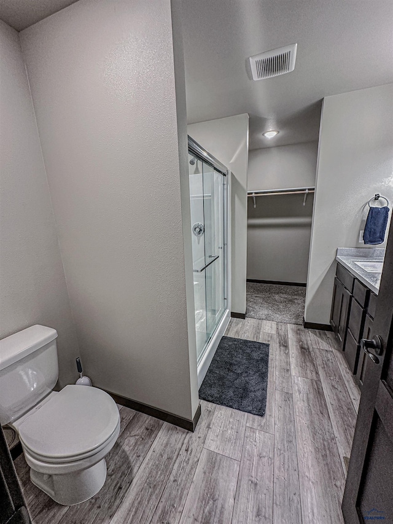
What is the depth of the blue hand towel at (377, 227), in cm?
215.0
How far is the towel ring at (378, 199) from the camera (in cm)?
215.0
